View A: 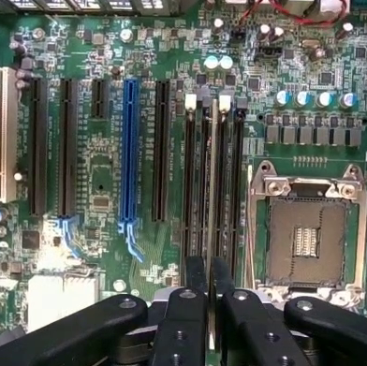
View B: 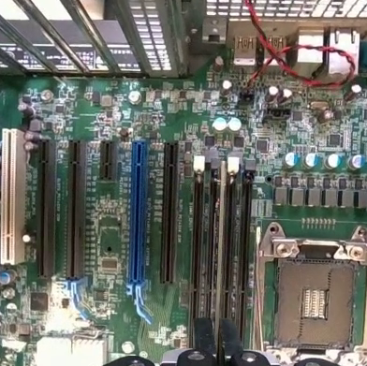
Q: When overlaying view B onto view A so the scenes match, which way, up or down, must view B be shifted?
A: up
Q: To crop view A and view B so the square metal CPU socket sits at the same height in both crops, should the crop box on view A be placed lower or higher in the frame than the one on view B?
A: higher
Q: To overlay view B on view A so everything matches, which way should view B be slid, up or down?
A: up
